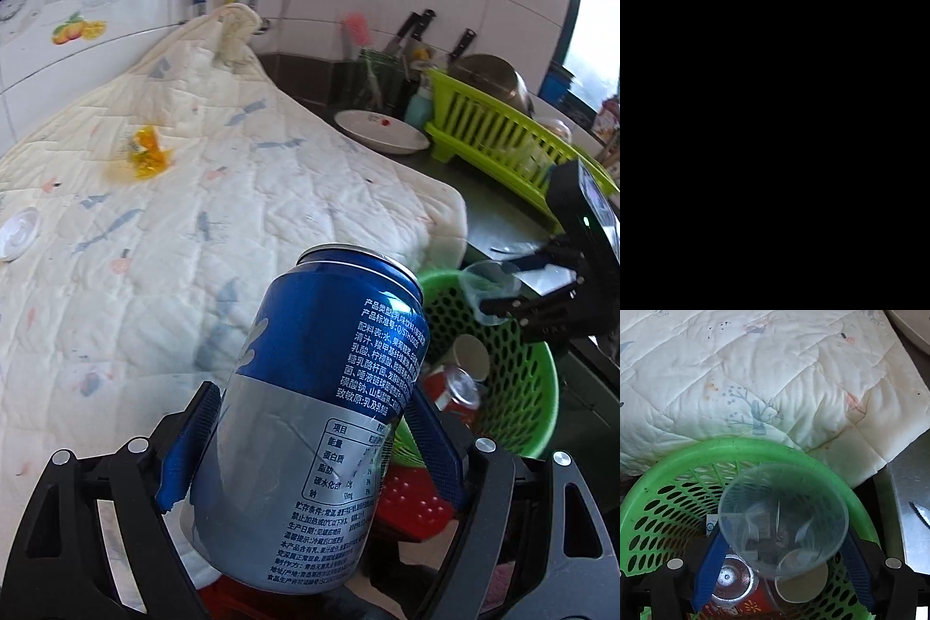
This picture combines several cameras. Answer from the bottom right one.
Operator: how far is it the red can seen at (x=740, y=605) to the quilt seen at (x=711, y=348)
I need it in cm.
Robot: Best guess: 30.3 cm.
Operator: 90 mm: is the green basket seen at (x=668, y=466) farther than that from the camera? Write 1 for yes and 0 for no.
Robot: 1
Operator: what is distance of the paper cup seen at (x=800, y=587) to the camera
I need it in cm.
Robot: 25.1 cm, roughly.
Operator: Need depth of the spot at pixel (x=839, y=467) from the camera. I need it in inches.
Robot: 8.0 in, roughly.
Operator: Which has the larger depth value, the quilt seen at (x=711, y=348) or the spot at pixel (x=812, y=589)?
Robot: The spot at pixel (x=812, y=589), it's more distant.
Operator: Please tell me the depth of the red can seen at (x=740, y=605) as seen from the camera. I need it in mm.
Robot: 243 mm or so.
